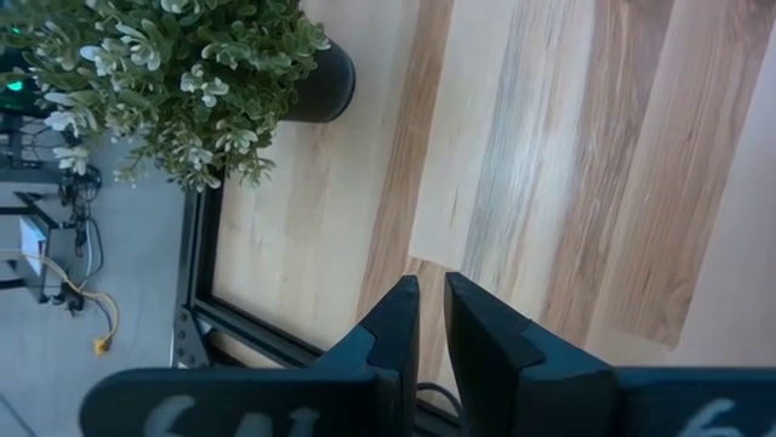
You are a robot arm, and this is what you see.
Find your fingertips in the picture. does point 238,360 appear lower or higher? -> Lower.
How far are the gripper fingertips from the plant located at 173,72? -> 15.1 centimeters.
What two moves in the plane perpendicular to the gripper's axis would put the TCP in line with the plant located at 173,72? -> Left: 10.7 centimeters and up: 5.9 centimeters.
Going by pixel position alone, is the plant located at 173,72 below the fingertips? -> No.
